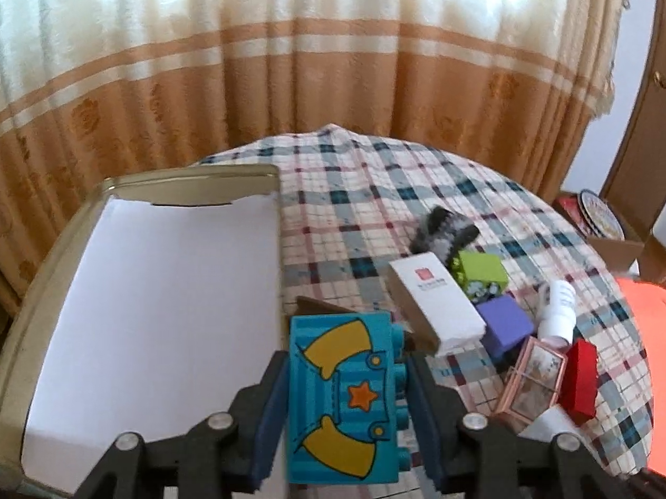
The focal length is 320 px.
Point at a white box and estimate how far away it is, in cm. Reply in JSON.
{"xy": [442, 317], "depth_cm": 21.0}
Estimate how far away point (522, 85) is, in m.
0.600
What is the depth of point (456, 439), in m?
0.073
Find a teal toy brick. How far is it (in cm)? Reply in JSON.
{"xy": [346, 379], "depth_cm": 10.7}
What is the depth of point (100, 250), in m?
0.235
